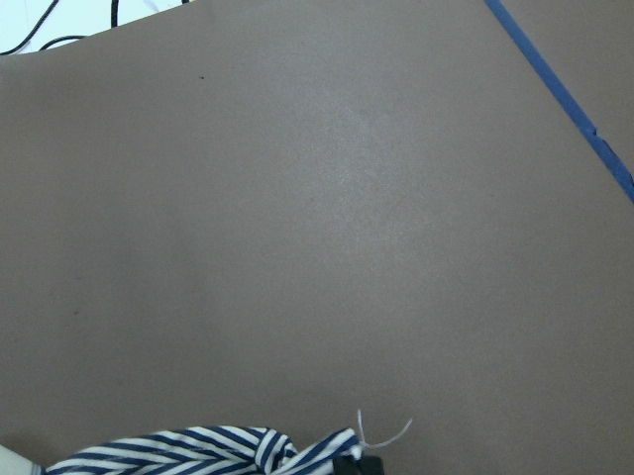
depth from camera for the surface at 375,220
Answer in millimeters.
About 273 millimeters.
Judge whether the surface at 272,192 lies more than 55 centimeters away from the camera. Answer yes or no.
No.
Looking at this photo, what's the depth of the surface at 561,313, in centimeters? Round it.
About 24 centimeters.
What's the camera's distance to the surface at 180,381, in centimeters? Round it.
About 25 centimeters.
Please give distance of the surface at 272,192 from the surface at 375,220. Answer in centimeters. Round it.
About 7 centimeters.
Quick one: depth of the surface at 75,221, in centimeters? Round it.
About 29 centimeters.
